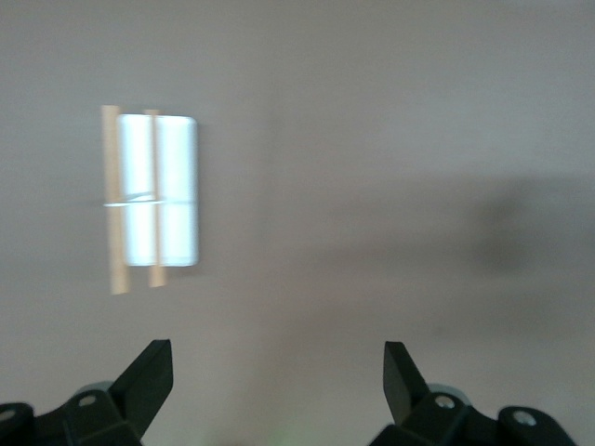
1. Are the camera and the spot at pixel column 28, row 300 separated by more than 1000 mm? Return JSON.
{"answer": false}
2. The spot at pixel column 555, row 393 vs the spot at pixel column 26, row 90: is the first one nearer the camera? Return JSON.
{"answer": false}
3. From where this photo was taken, how far away is the spot at pixel column 145, row 72? Measure in mm. Return JSON.
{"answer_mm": 548}
4. What is the direct line distance between the spot at pixel column 105, row 229 and the spot at pixel column 555, row 393? Measure in mm. Return JSON.
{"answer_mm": 911}
5. Which is the more distant of the spot at pixel column 105, row 229 and the spot at pixel column 107, row 411? Return JSON.
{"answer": "spot at pixel column 105, row 229"}
6. How far is the spot at pixel column 51, row 288 located from the spot at pixel column 28, row 300? Measure in mm. Return JSON.
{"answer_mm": 43}
